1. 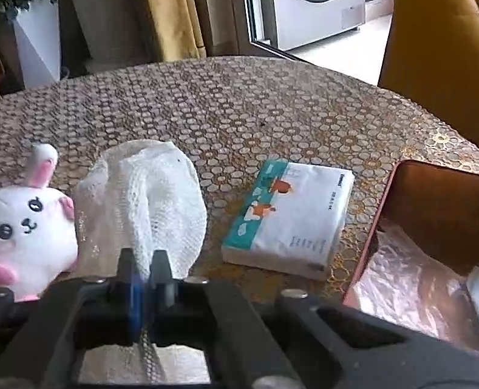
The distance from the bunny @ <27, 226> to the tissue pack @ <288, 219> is 0.2 m.
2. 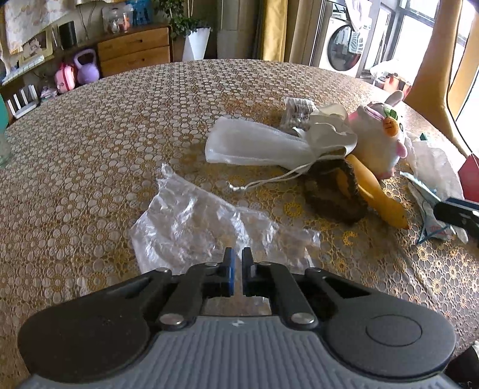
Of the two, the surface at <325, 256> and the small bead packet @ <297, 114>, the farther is the small bead packet @ <297, 114>.
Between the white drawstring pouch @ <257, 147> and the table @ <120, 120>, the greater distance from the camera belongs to the table.
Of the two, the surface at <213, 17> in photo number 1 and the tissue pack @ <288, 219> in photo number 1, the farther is the surface at <213, 17> in photo number 1.
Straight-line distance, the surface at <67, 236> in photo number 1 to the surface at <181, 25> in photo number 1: 1.5 m.
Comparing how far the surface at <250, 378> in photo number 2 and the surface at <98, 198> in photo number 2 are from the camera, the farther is the surface at <98, 198> in photo number 2.
